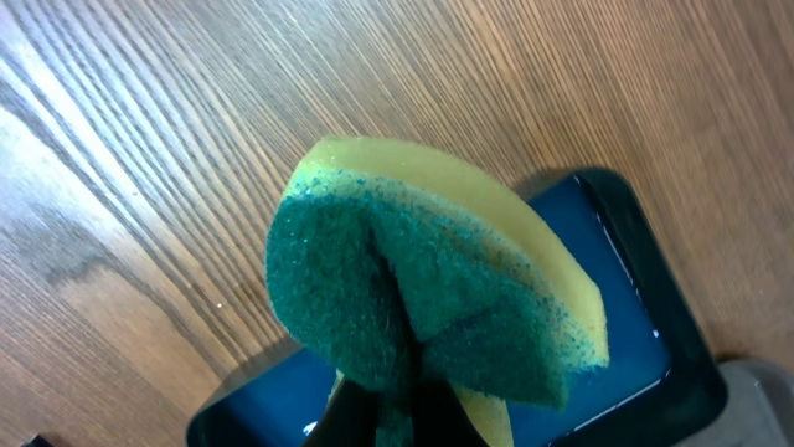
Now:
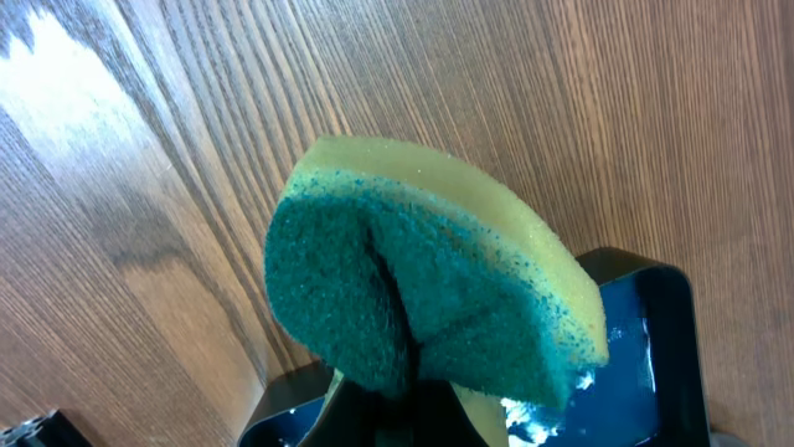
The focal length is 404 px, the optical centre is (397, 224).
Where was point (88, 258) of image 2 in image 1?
[23, 281]
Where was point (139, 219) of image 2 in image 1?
[58, 233]
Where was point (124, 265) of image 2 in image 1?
[58, 281]
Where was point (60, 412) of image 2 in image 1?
[40, 437]
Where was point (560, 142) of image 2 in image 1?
[455, 64]
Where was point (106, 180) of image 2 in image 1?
[17, 201]
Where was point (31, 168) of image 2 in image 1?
out of view
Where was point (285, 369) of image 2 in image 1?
[239, 360]
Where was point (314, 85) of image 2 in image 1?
[182, 64]
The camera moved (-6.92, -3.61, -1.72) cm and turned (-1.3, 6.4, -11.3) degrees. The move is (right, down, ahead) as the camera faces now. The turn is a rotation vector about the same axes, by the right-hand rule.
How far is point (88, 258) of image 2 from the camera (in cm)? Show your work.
In image 1: (23, 281)
Lens distortion: small
With the camera's turn undone = (23, 281) rotated by (1.3, -6.4, 11.3) degrees = (-74, 190)
Disparity in x = -74 − 88 = -162 px
Pixels from centre = -74 − 397 = -471 px
Depth = (focal length × move right − pixels from centre × move ahead) ÷ disparity = (404 × (-6.92) − (-471) × (-1.72)) ÷ (-162) = (-2795.68 − 810.12) ÷ (-162) = -3605.8 ÷ (-162) = 22.3 cm
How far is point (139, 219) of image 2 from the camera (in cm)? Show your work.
In image 1: (58, 233)
Lens distortion: small
With the camera's turn undone = (58, 233) rotated by (1.3, -6.4, 11.3) degrees = (-21, 146)
Disparity in x = -21 − 139 = -160 px
Pixels from centre = -21 − 397 = -418 px
Depth = (focal length × move right − pixels from centre × move ahead) ÷ disparity = (404 × (-6.92) − (-418) × (-1.72)) ÷ (-160) = (-2795.68 − 718.96) ÷ (-160) = -3514.64 ÷ (-160) = 22.0 cm
